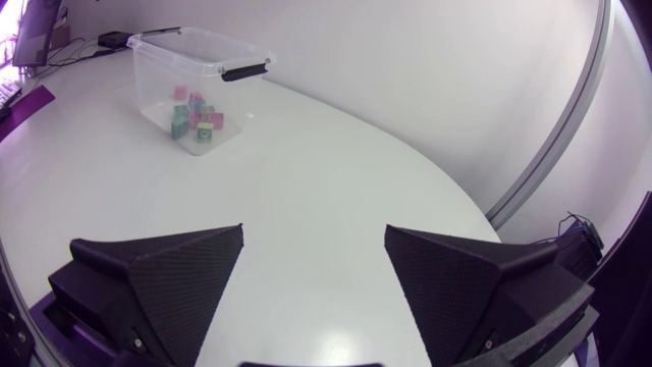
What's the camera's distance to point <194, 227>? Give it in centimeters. 27.7 cm.
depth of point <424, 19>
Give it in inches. 20.2 in.
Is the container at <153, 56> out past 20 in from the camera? No.
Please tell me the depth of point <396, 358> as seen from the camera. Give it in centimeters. 21.8 cm.
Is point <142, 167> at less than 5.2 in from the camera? No.
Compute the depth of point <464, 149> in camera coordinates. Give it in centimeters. 70.6 cm.
